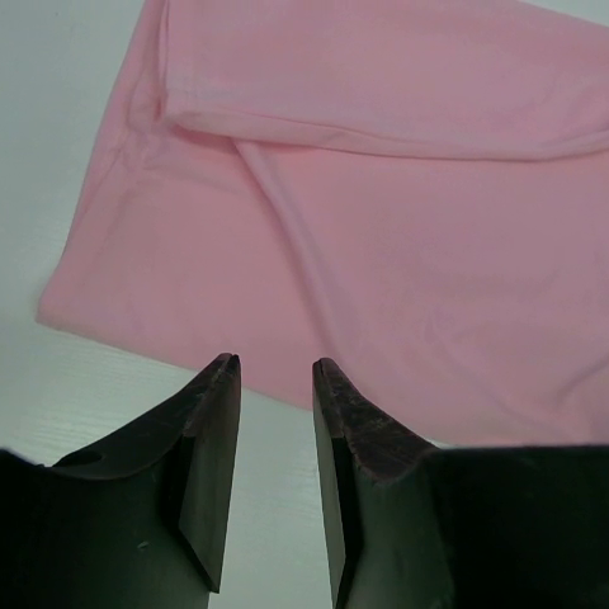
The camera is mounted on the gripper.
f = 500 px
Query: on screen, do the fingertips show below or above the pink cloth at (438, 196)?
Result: Below.
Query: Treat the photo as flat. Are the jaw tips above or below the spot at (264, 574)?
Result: Above.
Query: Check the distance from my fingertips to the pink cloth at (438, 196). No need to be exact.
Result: 26 centimeters.
